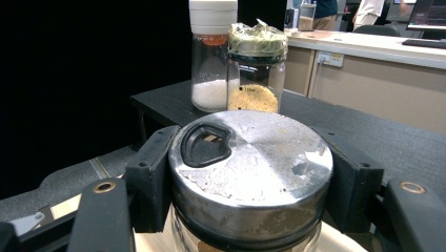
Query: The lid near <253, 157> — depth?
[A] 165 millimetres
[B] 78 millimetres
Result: B
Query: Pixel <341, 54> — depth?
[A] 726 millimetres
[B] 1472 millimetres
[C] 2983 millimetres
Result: B
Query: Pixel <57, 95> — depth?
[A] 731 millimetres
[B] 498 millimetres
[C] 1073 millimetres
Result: C
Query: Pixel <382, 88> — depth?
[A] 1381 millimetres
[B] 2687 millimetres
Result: A
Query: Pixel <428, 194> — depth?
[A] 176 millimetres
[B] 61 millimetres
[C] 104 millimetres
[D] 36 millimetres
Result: B
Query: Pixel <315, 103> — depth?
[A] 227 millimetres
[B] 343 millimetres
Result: B
